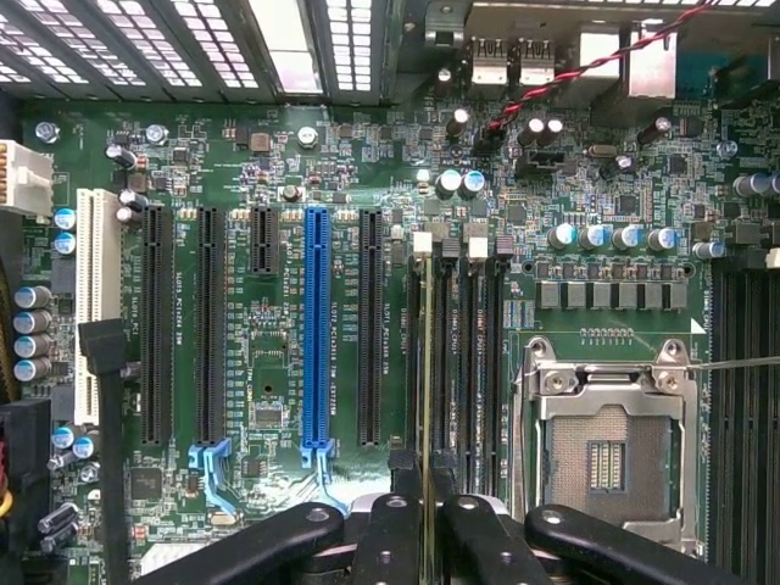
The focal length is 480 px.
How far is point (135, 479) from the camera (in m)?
0.19
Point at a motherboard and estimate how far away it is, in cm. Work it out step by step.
Position in the image: (343, 287)
Edges: (27, 344), (709, 333)
Size in the image = sqrt((709 - 27)**2 + (344 - 333)**2) = 682 px
Physical size ~ 26.9 cm
Distance from the camera = focal length * physical size / size in the image = 480 * 26.9 / 682 = 18.9 cm
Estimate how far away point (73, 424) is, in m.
0.18
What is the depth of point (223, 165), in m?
0.19
